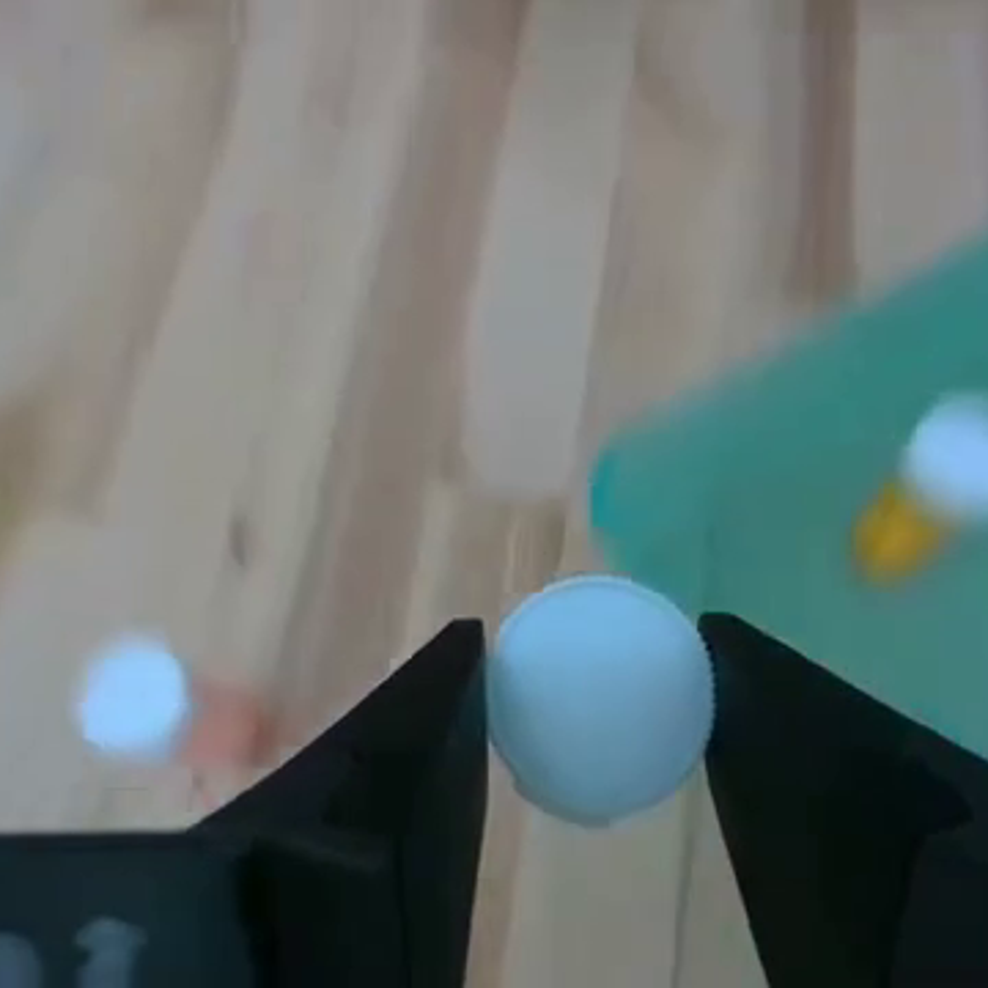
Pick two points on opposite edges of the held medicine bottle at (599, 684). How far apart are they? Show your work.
Real size ~ 2.8 cm
Edges: (599, 574), (599, 824)
Size in the image = 824 - 574 = 250 px
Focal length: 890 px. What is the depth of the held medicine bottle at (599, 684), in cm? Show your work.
Depth = focal length * real size / size in the image = 890 * 2.8 / 250 = 10.0 cm
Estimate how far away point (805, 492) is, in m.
0.277
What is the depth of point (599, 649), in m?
0.102
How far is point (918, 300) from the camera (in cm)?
29.5
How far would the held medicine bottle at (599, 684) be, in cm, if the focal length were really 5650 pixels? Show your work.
Depth = focal length * real size / size in the image = 5650 * 2.8 / 250 = 63.3 cm
